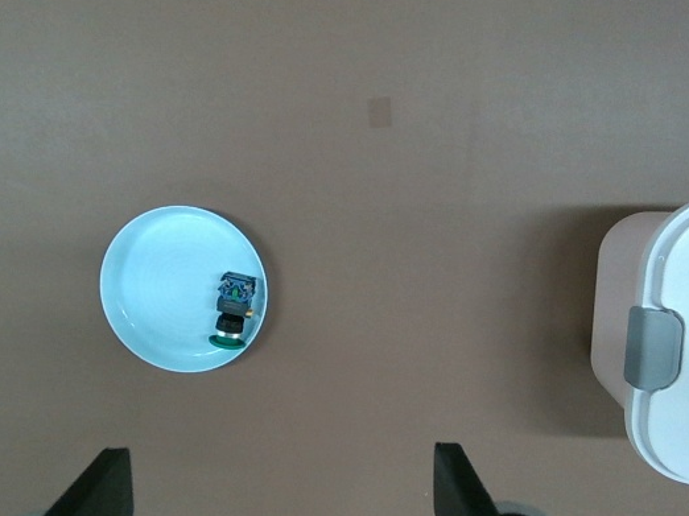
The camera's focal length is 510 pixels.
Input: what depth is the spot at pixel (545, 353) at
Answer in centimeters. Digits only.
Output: 56.5
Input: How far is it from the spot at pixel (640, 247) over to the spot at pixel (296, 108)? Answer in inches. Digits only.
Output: 13.4
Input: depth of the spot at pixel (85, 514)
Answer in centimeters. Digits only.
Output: 11.6
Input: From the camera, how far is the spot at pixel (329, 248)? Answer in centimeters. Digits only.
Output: 55.2
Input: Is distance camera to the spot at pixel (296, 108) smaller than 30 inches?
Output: yes
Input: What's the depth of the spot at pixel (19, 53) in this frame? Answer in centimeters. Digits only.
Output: 52.6
